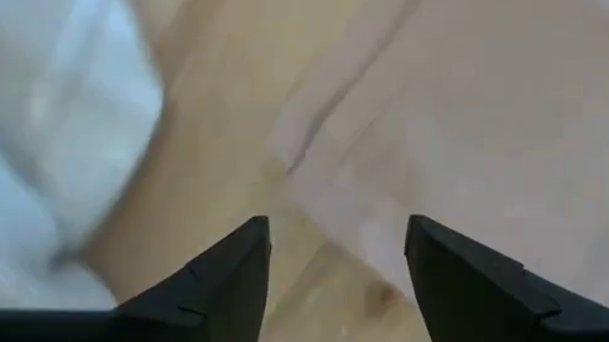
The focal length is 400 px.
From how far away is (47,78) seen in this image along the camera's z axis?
129 mm

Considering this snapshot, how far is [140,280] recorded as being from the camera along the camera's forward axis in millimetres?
172

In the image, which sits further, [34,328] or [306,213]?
[306,213]

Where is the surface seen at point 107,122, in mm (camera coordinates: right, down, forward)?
(-71, -18, 141)

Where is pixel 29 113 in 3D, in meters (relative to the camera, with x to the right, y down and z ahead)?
(-0.093, -0.019, 0.130)

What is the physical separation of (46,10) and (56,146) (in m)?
0.046

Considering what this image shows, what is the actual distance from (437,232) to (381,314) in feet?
0.253

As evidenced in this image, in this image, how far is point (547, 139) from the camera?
142 millimetres

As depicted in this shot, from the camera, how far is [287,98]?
0.505ft

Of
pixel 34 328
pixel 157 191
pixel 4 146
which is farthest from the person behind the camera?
pixel 157 191

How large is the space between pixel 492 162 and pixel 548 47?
43 mm

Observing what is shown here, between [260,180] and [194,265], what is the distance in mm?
86

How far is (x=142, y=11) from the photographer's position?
6.24 inches

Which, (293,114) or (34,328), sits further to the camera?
(293,114)

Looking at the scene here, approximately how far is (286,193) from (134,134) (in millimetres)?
62

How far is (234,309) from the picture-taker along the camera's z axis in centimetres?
7.2

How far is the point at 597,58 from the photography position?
137 millimetres

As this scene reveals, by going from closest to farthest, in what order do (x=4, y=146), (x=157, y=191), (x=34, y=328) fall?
1. (x=34, y=328)
2. (x=4, y=146)
3. (x=157, y=191)

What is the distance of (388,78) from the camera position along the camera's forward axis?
14.8 centimetres

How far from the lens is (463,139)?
0.146 meters

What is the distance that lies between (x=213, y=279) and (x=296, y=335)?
0.108 m

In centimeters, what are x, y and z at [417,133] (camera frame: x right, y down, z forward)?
(4.1, -1.4, 14.8)

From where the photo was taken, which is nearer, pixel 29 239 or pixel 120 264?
pixel 29 239
